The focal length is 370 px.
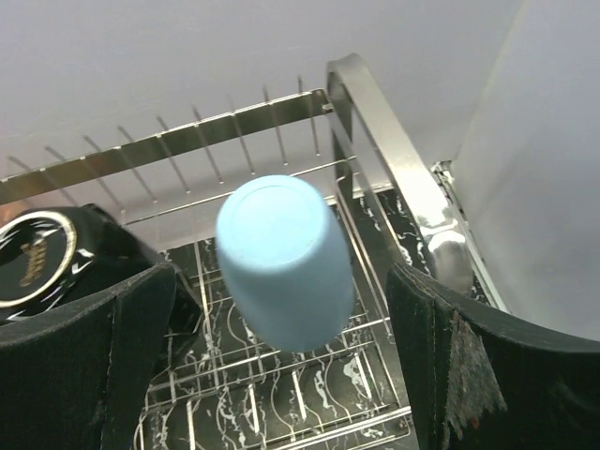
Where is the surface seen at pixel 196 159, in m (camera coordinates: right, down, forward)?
(-0.156, -0.103, 0.552)

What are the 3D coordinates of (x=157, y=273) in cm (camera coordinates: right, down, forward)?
(-5.0, 1.6, 12.9)

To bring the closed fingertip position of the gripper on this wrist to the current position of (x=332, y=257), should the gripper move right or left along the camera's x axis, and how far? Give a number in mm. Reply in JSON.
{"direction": "right", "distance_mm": 23}

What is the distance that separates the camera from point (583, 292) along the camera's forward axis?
0.438m

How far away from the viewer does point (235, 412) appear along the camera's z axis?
53.3 centimetres

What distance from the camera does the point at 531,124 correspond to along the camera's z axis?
1.534ft

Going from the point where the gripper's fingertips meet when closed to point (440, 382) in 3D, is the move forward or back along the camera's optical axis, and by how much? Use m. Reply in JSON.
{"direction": "back", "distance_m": 0.052}

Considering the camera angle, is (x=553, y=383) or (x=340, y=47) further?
(x=340, y=47)

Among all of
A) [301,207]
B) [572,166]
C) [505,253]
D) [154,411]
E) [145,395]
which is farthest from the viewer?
[505,253]

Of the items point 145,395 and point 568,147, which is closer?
point 145,395

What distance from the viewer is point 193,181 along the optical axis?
0.586 meters

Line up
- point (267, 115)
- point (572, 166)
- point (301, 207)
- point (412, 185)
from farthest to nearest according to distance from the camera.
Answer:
point (572, 166), point (267, 115), point (412, 185), point (301, 207)

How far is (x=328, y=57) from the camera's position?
454mm

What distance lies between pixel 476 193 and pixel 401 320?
0.579 metres

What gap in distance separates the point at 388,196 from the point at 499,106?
23.0 cm

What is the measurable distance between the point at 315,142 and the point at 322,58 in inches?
5.69

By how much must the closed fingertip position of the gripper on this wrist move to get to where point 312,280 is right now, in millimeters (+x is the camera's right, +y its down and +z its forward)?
(14, 7, 21)

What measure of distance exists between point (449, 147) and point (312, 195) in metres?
0.575

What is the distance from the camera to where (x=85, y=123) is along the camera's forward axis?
1.482 feet

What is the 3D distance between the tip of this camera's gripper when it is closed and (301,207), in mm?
34

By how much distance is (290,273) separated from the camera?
160 mm

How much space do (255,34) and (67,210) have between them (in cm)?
31.7

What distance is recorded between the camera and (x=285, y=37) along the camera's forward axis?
420 mm

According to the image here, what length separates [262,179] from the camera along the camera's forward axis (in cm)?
18.0

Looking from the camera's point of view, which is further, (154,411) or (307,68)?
(154,411)

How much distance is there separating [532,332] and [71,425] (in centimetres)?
10.1

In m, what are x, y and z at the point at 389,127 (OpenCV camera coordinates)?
(0.054, -0.062, 0.223)
